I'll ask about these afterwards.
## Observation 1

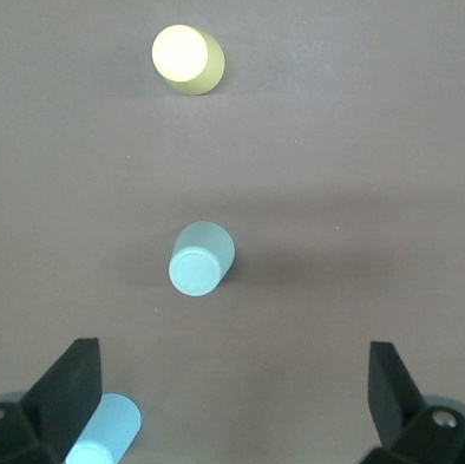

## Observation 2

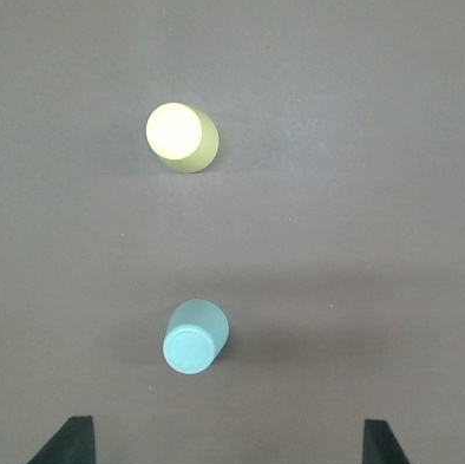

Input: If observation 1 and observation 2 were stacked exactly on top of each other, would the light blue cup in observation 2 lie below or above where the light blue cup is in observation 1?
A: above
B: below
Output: B
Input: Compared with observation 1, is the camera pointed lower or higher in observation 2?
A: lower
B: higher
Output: B
